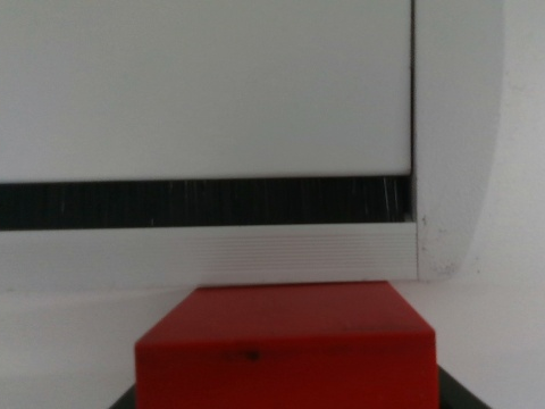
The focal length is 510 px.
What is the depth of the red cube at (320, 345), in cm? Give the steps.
Real size: about 5.9 cm
Edge pixels: (135, 345), (435, 345)
Size in the image = 435 - 135 = 300 px
Distance from the camera = focal length * real size / size in the image = 510 * 5.9 / 300 = 10.0 cm
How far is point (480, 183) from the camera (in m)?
0.153
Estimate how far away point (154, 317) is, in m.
0.160
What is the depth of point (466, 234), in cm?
15.3
